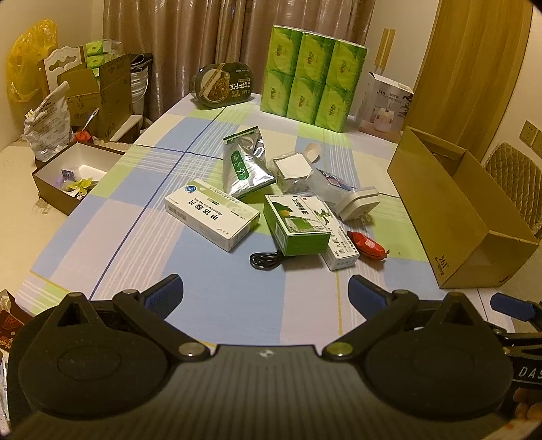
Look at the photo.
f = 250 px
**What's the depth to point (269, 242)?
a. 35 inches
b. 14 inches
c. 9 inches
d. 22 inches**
b.

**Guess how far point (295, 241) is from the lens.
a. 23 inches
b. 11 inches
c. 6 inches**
b.

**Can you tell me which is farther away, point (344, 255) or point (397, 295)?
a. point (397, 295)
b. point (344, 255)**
b.

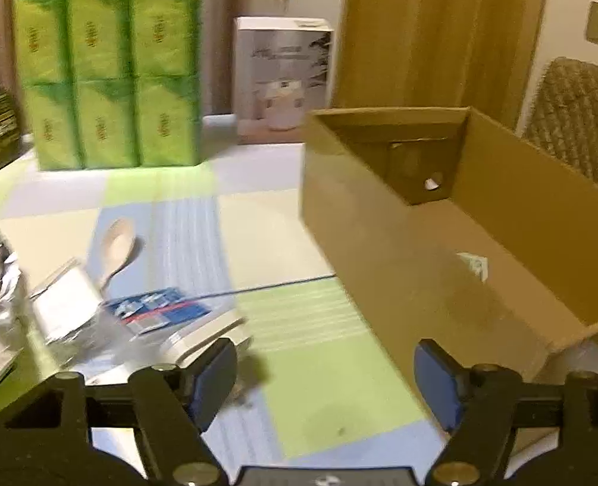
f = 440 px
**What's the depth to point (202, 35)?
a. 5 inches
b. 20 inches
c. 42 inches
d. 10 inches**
b.

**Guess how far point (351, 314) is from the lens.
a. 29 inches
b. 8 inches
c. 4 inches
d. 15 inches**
d.

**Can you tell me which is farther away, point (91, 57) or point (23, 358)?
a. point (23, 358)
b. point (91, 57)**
b.

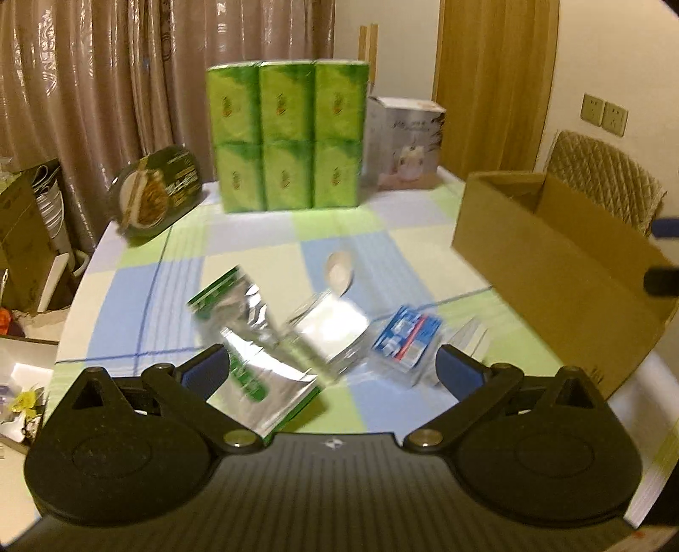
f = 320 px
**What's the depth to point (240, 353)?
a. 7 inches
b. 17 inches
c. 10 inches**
c.

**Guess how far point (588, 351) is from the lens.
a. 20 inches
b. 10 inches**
b.

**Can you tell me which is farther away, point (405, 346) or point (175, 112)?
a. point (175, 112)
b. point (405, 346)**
a.

